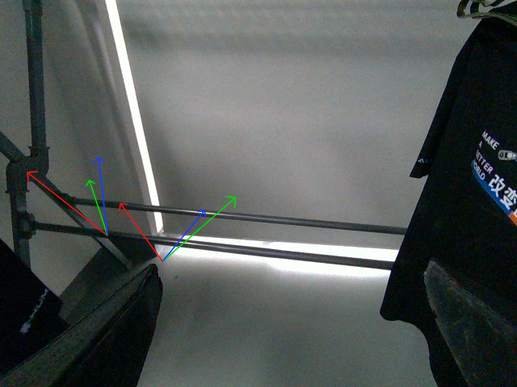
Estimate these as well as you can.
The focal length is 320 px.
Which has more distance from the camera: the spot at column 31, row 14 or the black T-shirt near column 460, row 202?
The spot at column 31, row 14.

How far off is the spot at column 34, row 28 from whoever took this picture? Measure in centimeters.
About 107.7 cm.

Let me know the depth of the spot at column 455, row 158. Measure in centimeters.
About 62.5 cm.

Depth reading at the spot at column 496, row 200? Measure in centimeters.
About 53.5 cm.

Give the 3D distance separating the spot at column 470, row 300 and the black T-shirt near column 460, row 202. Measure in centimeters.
About 65.1 cm.

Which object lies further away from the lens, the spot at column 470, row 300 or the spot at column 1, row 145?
The spot at column 1, row 145.

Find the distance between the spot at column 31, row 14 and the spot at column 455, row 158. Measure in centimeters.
About 133.2 cm.

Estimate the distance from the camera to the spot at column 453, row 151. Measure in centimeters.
About 62.4 cm.

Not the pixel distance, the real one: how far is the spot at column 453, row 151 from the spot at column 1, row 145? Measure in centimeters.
About 127.7 cm.

